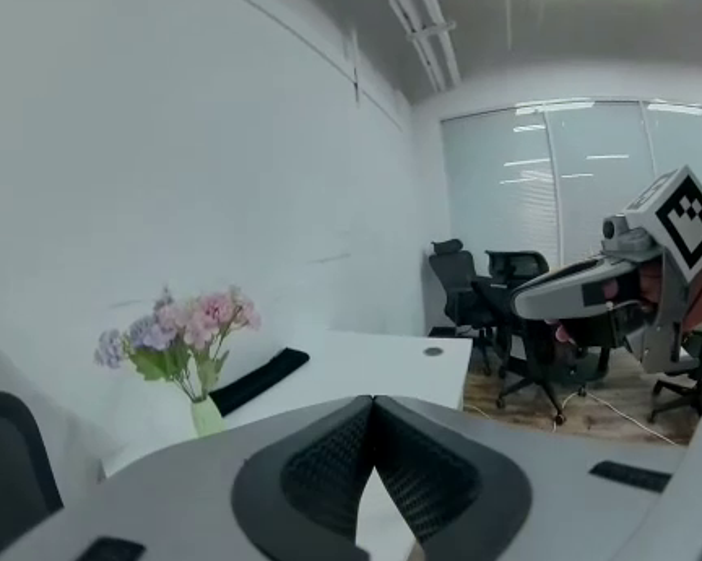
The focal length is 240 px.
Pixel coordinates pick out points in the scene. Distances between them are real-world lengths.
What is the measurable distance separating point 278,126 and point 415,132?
1.949m

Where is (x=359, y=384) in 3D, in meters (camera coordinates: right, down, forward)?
(0.020, 0.271, 0.610)

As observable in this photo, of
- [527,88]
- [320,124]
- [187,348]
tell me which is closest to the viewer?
[187,348]

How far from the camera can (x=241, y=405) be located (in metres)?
0.557

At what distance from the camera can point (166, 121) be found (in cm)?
46.0

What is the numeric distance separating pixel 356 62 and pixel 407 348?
1669 mm

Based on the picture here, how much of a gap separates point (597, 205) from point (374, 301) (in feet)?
7.134

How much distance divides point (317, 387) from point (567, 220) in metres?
2.428

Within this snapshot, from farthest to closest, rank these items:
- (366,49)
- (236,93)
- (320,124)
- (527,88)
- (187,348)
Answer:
(527,88) > (366,49) > (320,124) > (236,93) > (187,348)

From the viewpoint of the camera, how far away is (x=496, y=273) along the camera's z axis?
106.8 cm

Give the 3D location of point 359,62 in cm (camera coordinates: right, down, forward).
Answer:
(3.0, -141.3, 127.1)

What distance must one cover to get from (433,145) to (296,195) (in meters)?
1.933

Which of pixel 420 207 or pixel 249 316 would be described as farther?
pixel 420 207

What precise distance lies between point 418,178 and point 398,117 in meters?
0.626

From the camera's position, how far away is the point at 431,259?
86.76 inches

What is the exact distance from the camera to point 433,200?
228.3 centimetres

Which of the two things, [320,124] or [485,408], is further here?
[485,408]

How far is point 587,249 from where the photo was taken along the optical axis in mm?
1631

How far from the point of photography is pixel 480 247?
218.7 centimetres

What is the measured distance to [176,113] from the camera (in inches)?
18.74

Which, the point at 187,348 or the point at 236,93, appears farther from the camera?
the point at 236,93

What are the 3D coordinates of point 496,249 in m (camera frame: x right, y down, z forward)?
(1.395, -0.297, 2.107)

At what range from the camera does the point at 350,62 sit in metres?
1.182
